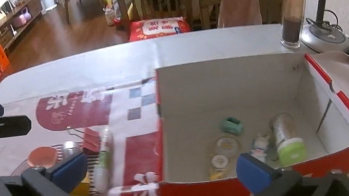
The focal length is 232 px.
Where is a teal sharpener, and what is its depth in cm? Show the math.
Position in the image: (233, 126)
Endpoints: (220, 123), (243, 128)
Span in the image = sqrt((243 - 220)**2 + (128 - 123)**2) = 24 px
Actual span ~ 3.8 cm
Distance from the camera = focal length * actual span / span in the image = 232 * 3.8 / 24 = 36.7 cm
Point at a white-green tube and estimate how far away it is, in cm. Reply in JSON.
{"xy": [104, 153], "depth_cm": 37.8}
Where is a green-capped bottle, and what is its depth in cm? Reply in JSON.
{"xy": [287, 140], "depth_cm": 29.4}
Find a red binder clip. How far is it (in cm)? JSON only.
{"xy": [90, 137], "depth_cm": 41.1}
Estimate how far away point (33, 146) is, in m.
0.435
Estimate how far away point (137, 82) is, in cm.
54.1
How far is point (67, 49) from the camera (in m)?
2.493
